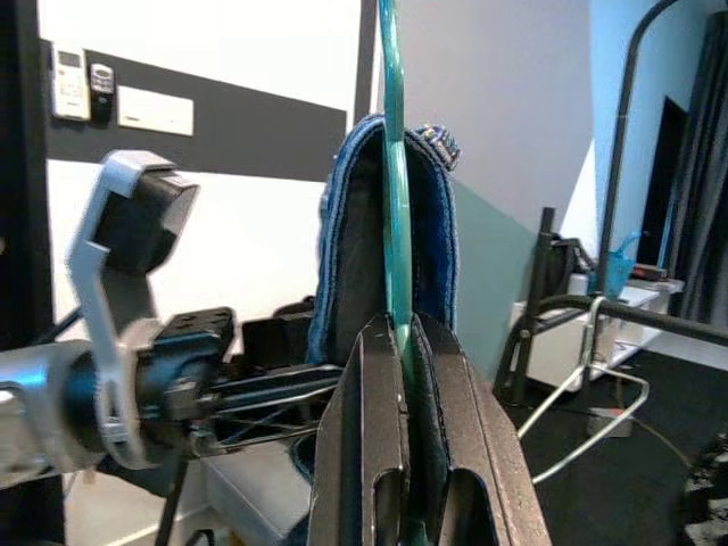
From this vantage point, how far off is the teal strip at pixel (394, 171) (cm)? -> Its depth is about 9.8 centimeters.
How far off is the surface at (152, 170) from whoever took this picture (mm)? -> Maybe 169 millimeters.
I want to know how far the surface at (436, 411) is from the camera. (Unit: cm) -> Maybe 7.3 centimeters.
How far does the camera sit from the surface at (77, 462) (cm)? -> About 19.2 centimeters from the camera.
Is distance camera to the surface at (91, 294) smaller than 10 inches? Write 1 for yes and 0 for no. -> 1
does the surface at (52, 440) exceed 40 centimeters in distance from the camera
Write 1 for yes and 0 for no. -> 0
